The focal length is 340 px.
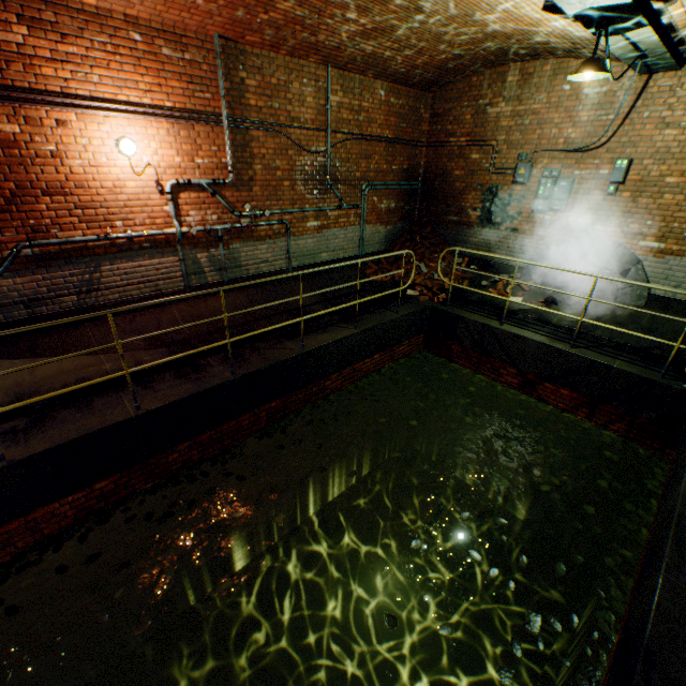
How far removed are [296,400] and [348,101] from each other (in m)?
6.29

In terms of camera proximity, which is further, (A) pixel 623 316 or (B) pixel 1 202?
(A) pixel 623 316

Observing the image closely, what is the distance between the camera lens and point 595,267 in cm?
722

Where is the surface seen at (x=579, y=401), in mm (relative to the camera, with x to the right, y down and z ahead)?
(4226, 1044, 6133)

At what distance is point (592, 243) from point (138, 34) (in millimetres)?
8490

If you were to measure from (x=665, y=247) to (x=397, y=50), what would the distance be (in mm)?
6159

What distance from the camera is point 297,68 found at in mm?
6266

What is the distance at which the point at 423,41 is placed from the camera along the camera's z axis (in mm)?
6051

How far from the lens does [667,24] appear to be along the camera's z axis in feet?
14.1

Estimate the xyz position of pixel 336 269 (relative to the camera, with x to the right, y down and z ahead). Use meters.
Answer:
(-0.17, -1.83, 8.53)

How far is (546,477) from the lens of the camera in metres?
7.03

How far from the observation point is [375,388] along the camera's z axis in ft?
25.3

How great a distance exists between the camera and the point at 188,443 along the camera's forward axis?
4.86 metres

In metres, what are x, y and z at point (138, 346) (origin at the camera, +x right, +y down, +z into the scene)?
(-3.16, 0.06, 5.32)

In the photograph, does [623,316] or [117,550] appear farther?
[623,316]

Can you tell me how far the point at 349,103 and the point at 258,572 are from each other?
9.82m

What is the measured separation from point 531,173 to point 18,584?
1091 centimetres

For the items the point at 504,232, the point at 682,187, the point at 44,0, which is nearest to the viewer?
the point at 44,0

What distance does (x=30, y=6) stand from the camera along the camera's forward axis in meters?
3.97

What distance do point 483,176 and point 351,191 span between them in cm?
328

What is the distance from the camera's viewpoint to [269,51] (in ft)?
19.2

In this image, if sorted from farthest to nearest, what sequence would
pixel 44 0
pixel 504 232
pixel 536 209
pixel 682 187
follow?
1. pixel 504 232
2. pixel 536 209
3. pixel 682 187
4. pixel 44 0

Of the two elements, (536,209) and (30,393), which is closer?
(30,393)
